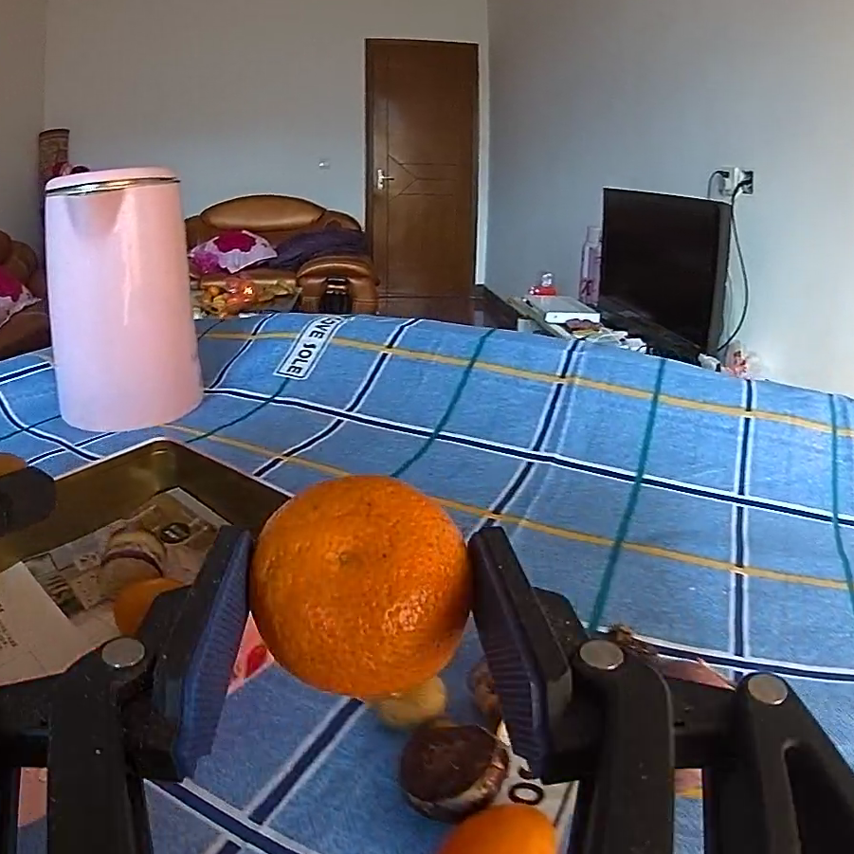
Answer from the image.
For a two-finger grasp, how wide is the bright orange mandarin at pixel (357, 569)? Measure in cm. 4 cm
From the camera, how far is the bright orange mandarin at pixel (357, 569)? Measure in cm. 10 cm
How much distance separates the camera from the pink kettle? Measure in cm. 41 cm
